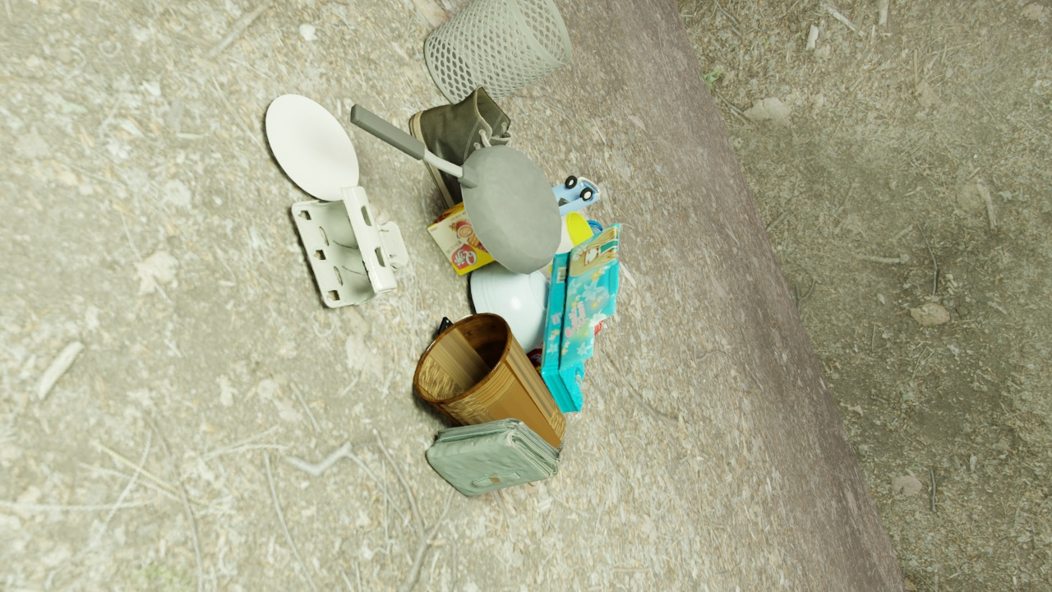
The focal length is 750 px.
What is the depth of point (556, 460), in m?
1.059
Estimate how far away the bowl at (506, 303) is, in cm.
107.7
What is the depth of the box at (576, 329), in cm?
101.4
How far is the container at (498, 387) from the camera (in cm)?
92.2
